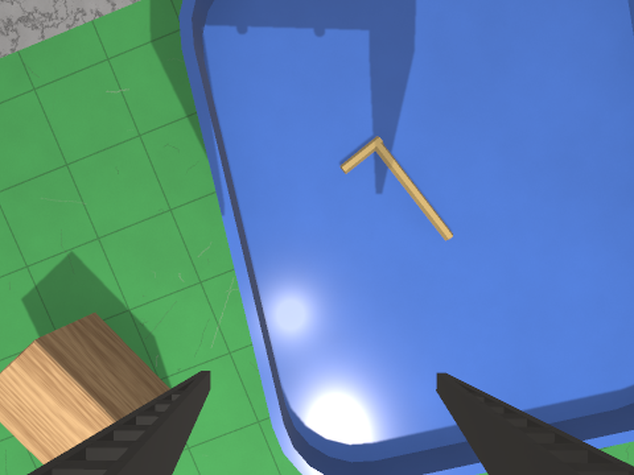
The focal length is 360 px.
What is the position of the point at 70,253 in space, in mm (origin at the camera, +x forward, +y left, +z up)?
(211, 147, -10)

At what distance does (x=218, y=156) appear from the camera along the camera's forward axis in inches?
7.38

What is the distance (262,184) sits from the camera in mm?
207

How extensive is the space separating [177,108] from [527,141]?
0.666 feet

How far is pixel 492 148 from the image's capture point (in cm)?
20.9

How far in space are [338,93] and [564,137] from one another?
0.434ft

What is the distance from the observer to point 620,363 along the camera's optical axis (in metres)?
0.219

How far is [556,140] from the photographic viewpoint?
0.687ft

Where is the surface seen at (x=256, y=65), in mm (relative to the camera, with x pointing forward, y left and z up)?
(203, 34, 98)

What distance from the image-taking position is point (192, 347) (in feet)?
0.708

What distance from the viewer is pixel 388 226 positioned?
21.1 centimetres

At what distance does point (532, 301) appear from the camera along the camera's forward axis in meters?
0.215

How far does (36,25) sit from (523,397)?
147.2 cm

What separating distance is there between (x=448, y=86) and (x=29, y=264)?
0.267m
